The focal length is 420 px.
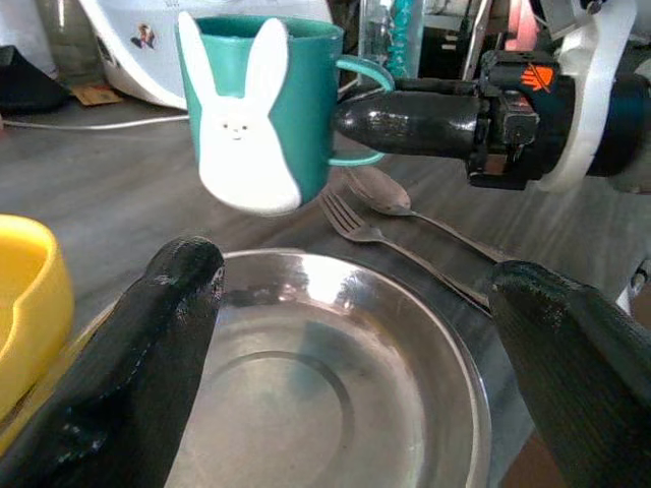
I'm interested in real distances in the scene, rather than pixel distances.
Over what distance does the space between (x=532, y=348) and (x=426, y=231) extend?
8.37 inches

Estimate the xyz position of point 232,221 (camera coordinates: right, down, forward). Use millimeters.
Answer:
(-69, -17, 298)

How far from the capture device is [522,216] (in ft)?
1.04

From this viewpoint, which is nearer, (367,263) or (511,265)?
(511,265)

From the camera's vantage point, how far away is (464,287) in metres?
0.24

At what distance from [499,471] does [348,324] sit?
90 millimetres

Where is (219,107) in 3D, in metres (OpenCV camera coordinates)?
(-0.046, -0.059, 0.176)

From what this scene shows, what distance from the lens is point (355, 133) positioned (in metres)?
0.19

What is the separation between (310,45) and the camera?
6.51 inches

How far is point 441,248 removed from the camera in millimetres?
275

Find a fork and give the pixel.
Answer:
(350, 222)

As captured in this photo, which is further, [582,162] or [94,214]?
[94,214]

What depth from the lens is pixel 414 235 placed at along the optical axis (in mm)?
287

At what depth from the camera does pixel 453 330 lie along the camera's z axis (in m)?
0.19

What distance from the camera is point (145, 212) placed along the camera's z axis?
306mm

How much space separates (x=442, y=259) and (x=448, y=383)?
0.10 metres

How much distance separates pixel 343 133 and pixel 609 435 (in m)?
0.16

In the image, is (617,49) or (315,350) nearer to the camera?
(617,49)
